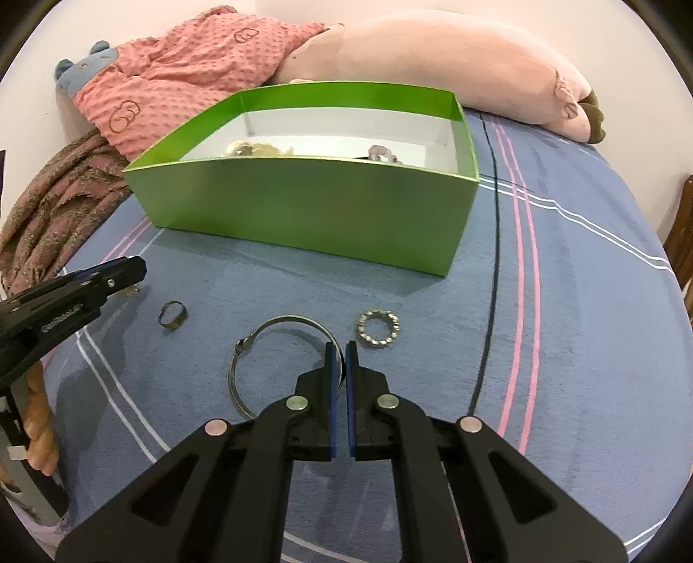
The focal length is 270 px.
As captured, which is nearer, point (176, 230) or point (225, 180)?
point (225, 180)

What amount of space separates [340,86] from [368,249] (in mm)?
222

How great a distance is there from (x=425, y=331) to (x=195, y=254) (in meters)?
0.180

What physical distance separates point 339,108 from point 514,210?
22.4cm

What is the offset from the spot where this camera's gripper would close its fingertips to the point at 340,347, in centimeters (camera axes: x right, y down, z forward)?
(-0.2, -0.2, 0.9)

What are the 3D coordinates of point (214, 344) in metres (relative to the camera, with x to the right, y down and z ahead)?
(-0.077, 0.037, 0.145)

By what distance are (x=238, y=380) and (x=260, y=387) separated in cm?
1.4

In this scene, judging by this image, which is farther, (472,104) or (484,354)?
(472,104)

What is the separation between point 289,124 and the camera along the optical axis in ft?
0.984

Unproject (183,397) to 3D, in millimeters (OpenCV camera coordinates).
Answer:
(-92, 67, 124)

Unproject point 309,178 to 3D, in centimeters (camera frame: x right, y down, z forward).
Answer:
(-1.7, -5.5, 13.2)

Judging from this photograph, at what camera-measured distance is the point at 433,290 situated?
15.8 cm

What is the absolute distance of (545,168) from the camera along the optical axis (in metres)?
0.253

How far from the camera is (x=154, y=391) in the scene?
0.412 feet

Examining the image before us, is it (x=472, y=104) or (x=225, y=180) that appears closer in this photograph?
(x=225, y=180)

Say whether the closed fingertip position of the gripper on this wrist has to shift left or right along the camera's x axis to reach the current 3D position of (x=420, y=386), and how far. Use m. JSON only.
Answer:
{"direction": "right", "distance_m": 0.039}

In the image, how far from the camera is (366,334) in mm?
144

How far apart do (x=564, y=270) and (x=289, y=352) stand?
213 millimetres

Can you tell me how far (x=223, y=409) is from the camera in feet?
0.396

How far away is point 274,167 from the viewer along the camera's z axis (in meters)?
0.131

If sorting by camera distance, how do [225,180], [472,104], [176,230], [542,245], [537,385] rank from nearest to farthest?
[537,385], [225,180], [542,245], [176,230], [472,104]

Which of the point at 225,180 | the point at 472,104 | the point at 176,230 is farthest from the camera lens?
the point at 472,104

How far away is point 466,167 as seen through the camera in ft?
0.438

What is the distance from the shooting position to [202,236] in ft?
0.666

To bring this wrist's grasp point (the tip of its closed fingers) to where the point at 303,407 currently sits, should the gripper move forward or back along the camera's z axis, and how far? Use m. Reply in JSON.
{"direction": "back", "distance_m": 0.053}

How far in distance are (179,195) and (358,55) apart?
16.45 inches

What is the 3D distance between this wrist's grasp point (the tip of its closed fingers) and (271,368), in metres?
0.041
